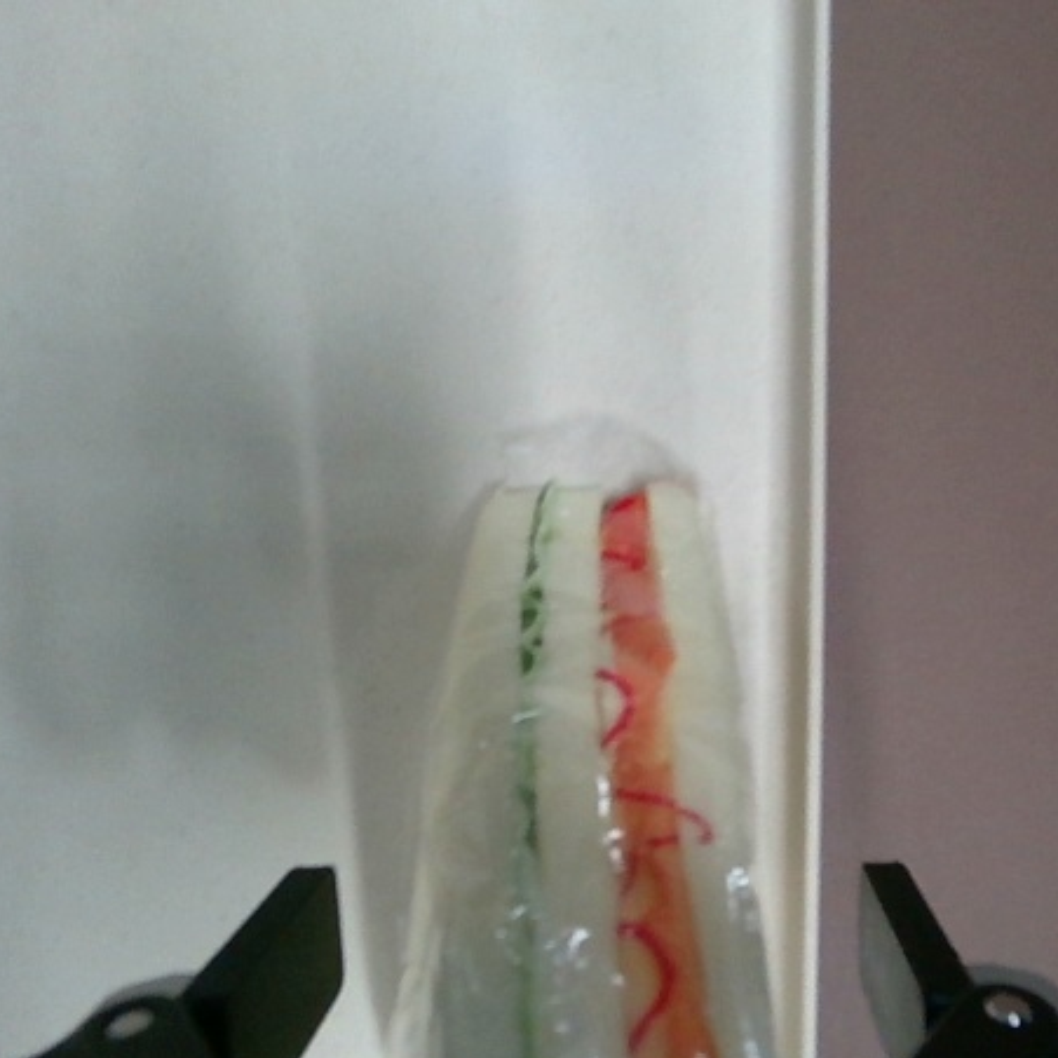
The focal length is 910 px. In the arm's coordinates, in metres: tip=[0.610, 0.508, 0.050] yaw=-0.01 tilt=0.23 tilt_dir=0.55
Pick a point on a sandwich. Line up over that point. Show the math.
Sandwich: pixel (597, 822)
Going straight down, the gripper lands at: (608, 874)
Gap right in the picture ≈ -0.003 m
Gap up in the picture ≈ 0.014 m
Picture right, in the arm's axes = (cos(yaw), sin(yaw)) = (cos(-0.01), sin(-0.01)) = (1.000, -0.010)
Picture up, in the arm's axes = (-sin(yaw), cos(yaw)) = (0.010, 1.000)
Move = gap right × picture right + gap up × picture up = -0.003 × (1.000, -0.010) + 0.014 × (0.010, 1.000) = (-0.003, 0.014) m
Target = tip + move = (0.610, 0.508) + (-0.003, 0.014) = (0.607, 0.522) m
Length of the move = √((-0.003)² + 0.014²) = 0.014 m
Lined up before moving (within 0.02 m)? 0.014 < 0.02, so yes
